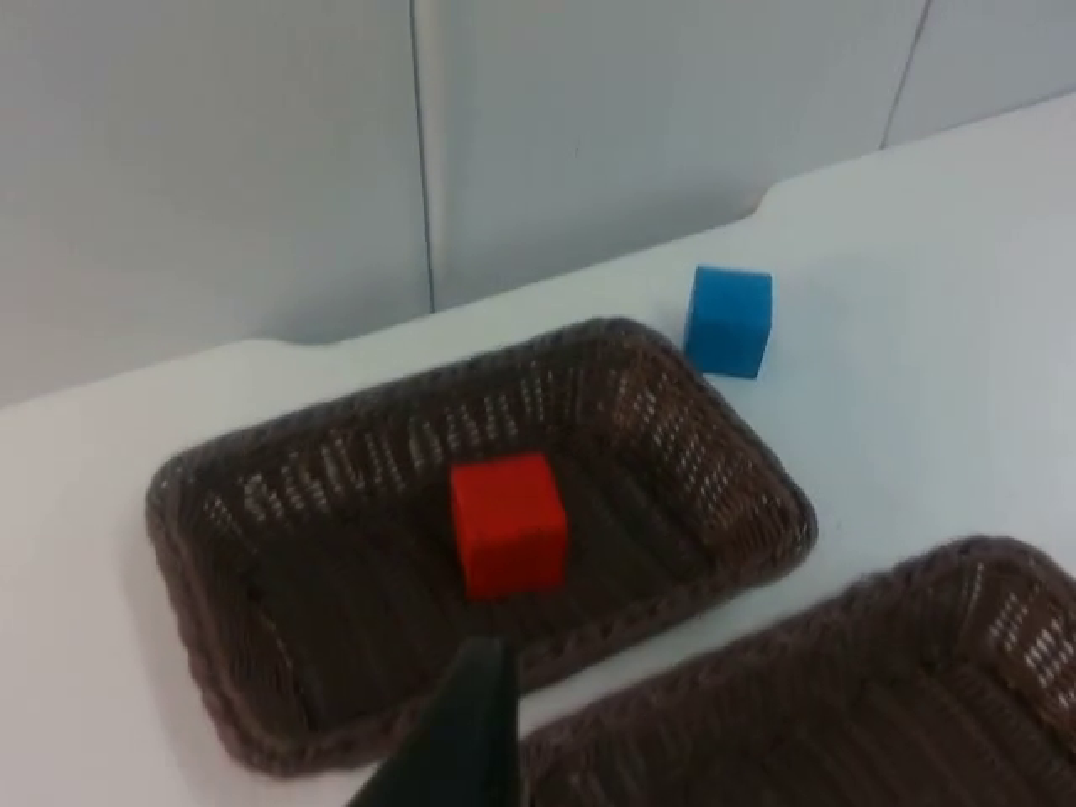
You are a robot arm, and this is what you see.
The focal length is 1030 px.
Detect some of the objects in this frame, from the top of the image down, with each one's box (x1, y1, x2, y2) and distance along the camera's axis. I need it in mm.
blue cube: [684, 266, 772, 378], 634 mm
brown woven basket: [148, 321, 815, 775], 537 mm
red cube: [451, 452, 567, 599], 494 mm
brown woven basket: [523, 538, 1076, 807], 509 mm

